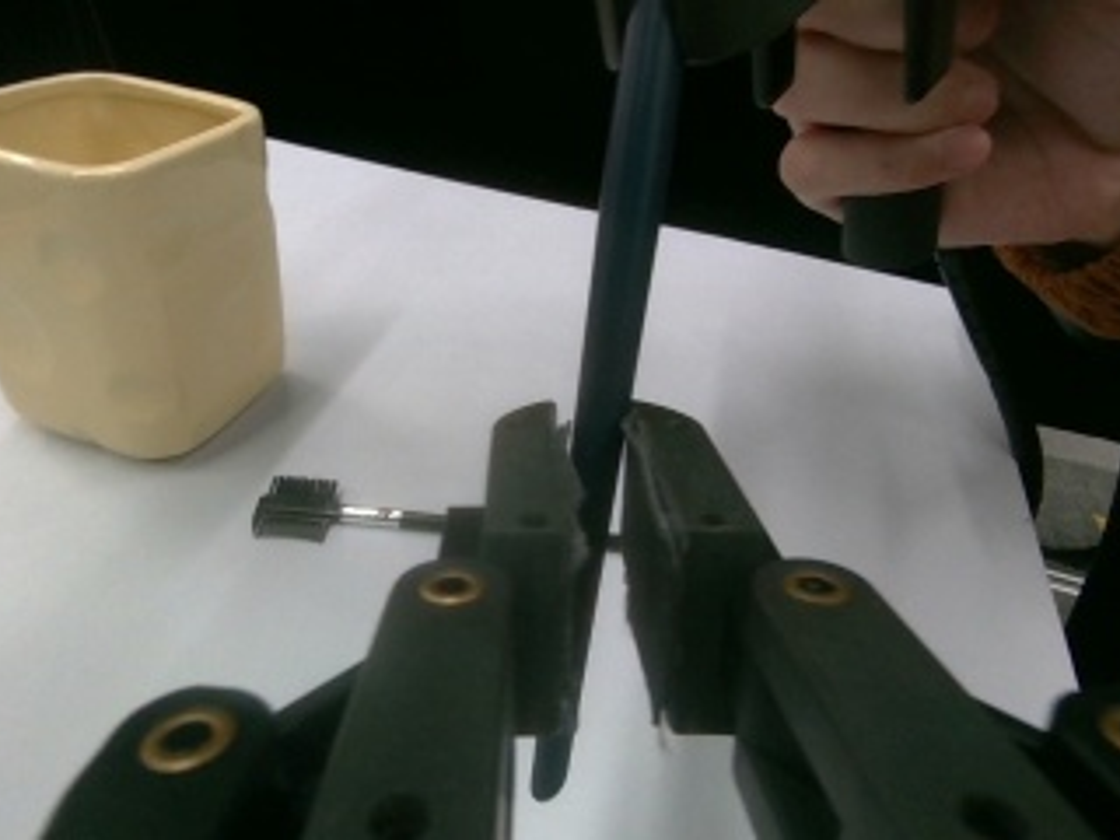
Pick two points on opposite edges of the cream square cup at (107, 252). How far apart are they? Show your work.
Physical size ~ 13.8 cm
Endpoints: (68, 76), (154, 455)
Size in pixels = sqrt((154 - 68)**2 + (455 - 76)**2) = 389 px
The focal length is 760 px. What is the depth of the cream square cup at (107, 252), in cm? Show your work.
Distance from the camera = focal length * physical size / size in pixels = 760 * 13.8 / 389 = 27.0 cm
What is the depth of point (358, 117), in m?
0.857
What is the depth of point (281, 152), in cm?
53.3
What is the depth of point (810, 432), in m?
0.334
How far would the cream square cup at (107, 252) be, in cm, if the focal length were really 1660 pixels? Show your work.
Distance from the camera = focal length * physical size / size in pixels = 1660 * 13.8 / 389 = 58.9 cm
